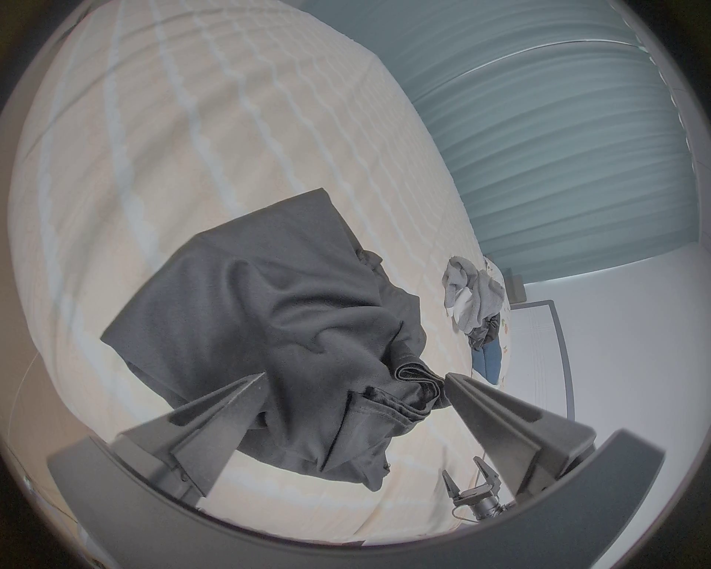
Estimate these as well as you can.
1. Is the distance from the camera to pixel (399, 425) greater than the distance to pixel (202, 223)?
yes
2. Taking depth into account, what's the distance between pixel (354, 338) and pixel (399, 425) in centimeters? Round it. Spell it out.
ten centimetres
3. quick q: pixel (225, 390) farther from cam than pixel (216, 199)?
no
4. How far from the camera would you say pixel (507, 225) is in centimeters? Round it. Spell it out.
one hundred twenty-one centimetres
